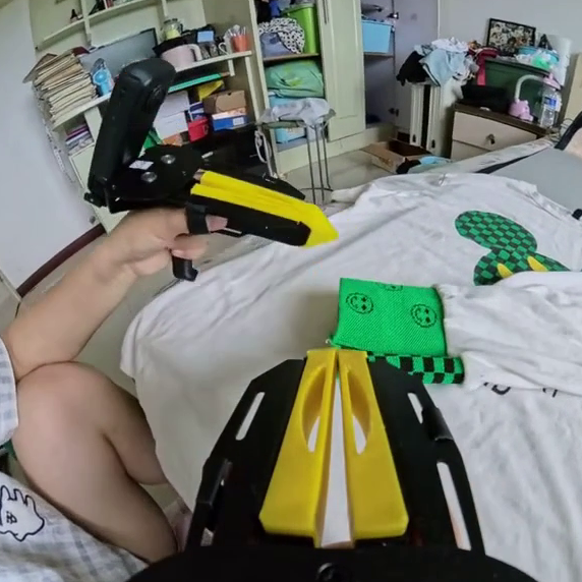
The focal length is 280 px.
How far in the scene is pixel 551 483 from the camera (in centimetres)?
11.8

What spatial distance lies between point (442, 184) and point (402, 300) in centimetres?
42.5

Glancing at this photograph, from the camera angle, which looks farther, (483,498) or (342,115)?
(342,115)

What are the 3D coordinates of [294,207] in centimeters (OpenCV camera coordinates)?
(0.1, -5.3, 18.0)

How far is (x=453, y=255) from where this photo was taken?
1.095ft

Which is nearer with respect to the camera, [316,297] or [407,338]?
[407,338]

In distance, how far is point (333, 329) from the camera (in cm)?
27.3

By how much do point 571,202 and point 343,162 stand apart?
79.05 inches

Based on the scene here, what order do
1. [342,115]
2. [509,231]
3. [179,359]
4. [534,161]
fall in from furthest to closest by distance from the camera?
[342,115]
[534,161]
[509,231]
[179,359]

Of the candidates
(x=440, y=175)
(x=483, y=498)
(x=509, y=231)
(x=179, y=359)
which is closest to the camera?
(x=483, y=498)

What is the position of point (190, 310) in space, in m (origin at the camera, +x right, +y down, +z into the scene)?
(-0.118, 0.020, 0.329)

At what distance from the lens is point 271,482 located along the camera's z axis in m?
0.060

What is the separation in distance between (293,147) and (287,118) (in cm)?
97.9

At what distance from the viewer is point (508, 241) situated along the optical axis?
34.7 cm

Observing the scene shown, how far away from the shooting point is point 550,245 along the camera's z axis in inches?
13.01

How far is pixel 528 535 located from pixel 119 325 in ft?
5.040

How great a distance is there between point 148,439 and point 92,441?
104mm

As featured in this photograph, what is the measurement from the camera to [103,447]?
0.296 meters

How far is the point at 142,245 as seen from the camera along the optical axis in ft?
0.636

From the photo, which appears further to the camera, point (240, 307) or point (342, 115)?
point (342, 115)

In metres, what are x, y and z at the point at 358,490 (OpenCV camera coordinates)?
(0.015, 0.046, 0.055)

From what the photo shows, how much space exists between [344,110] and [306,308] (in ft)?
8.175

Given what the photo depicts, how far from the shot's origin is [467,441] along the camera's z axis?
0.165 metres
